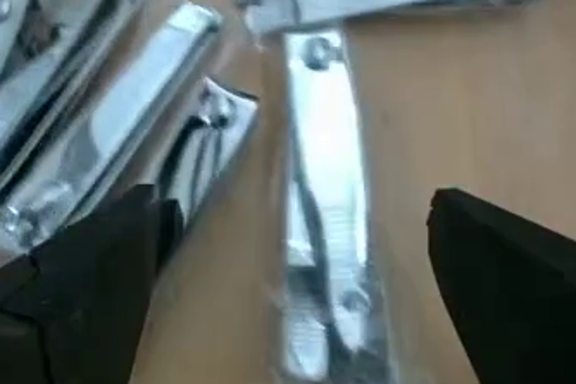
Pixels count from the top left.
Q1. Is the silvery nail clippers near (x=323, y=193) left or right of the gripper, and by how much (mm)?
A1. 9 mm right

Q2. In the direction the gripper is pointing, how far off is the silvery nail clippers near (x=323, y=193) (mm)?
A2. 15 mm

